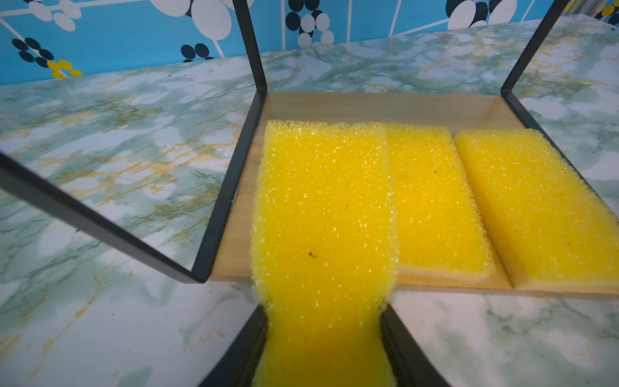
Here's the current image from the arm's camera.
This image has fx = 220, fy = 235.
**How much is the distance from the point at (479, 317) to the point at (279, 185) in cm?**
Roughly 14.2 centimeters in a straight line.

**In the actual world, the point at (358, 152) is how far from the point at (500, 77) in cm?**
30.4 centimeters

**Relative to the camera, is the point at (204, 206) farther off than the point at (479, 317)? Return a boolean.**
true

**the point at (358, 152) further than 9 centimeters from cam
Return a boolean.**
true

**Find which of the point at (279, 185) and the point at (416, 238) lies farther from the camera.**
I'd go with the point at (416, 238).

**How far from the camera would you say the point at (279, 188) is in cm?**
That's 10.6 centimeters.

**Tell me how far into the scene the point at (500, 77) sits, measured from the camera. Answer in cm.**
The camera is 29.5 centimeters from the point at (500, 77).

